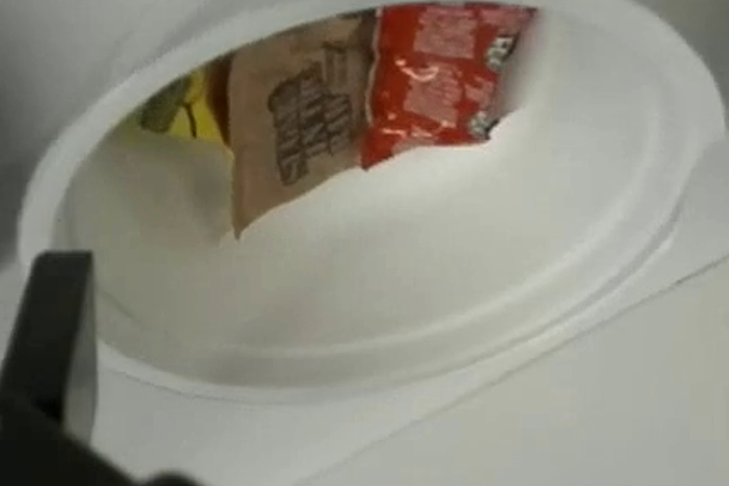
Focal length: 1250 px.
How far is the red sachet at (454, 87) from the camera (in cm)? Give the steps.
True size ≈ 3.1 cm
Edges: (372, 78), (501, 93)
Size in pixels = √((501 − 372)² + (93 − 78)²) = 130 px
Distance = focal length × true size / size in pixels = 1250 × 3.1 / 130 = 29.8 cm
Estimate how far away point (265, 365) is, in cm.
32.8
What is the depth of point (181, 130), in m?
0.295
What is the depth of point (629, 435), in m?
0.507
